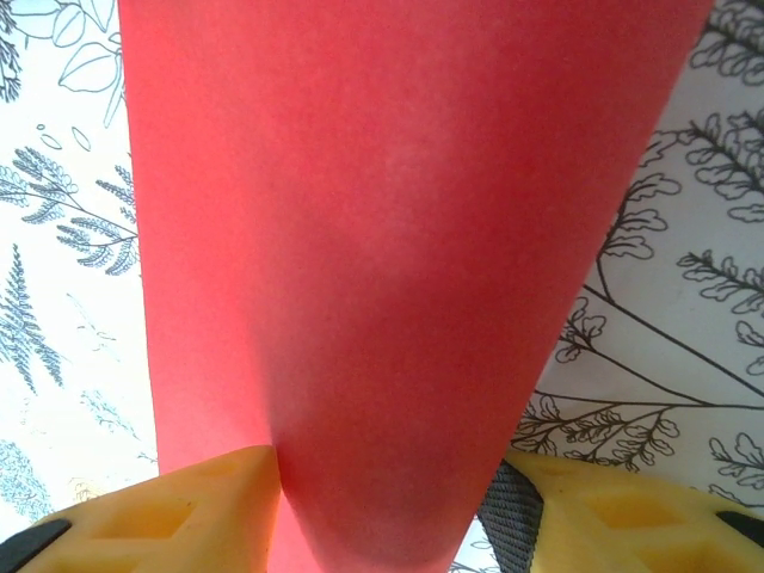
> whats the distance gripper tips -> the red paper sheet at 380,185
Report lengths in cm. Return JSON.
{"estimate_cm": 5.7}
